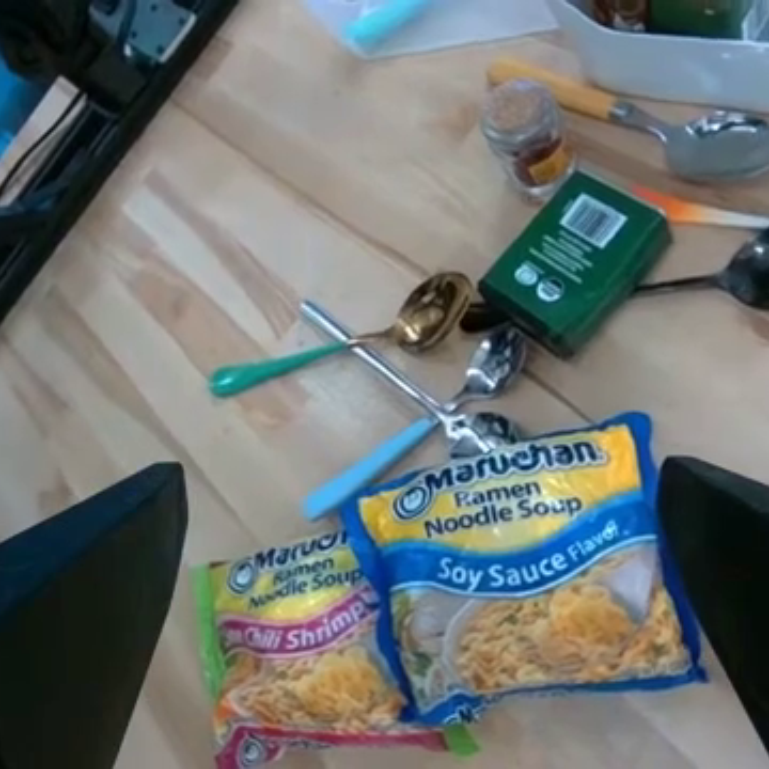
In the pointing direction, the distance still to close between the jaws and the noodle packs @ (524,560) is 15cm.
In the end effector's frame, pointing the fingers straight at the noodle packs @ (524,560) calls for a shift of 5cm right and 12cm down.
